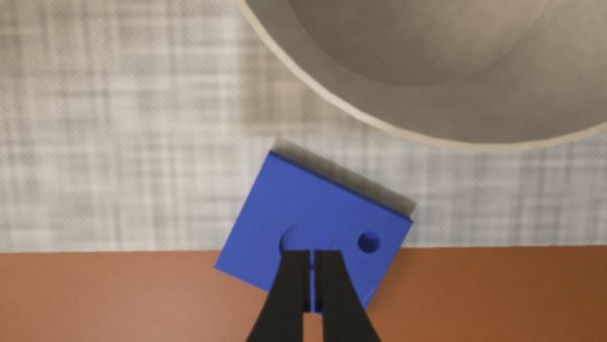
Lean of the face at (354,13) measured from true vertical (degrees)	90 degrees
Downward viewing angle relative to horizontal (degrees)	80 degrees
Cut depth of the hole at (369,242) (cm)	0.6 centimeters
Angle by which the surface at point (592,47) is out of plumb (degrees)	11 degrees
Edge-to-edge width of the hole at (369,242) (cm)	0.9 centimeters
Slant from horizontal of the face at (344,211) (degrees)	0 degrees
